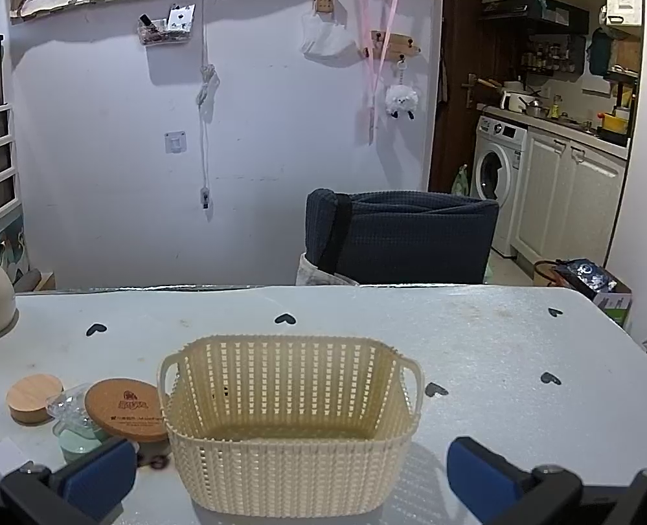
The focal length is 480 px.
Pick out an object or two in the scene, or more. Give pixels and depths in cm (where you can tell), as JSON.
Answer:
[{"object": "dark chair", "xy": [399, 245], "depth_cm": 88.6}, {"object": "cream woven basket", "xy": [289, 435]}]

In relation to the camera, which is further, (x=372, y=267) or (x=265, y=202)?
(x=265, y=202)

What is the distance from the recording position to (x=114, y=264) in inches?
50.58

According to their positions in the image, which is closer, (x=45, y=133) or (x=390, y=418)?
(x=390, y=418)

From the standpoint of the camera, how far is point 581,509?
72mm

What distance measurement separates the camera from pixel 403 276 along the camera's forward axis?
0.909 meters

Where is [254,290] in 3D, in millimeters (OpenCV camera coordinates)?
(-101, 41, 706)

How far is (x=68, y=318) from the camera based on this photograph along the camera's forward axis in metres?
0.608

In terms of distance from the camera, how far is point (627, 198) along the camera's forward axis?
68.00 inches

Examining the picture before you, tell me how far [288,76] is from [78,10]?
57.8cm

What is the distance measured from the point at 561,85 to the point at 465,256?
2576mm

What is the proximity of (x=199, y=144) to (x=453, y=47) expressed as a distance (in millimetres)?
2504

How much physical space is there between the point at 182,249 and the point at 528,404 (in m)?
1.036

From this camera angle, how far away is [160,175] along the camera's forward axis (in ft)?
3.979

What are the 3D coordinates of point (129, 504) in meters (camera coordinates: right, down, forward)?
(-0.161, 0.198, 0.340)

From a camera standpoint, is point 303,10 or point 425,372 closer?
point 425,372

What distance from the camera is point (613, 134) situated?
5.944ft

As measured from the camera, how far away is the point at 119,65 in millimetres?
1080
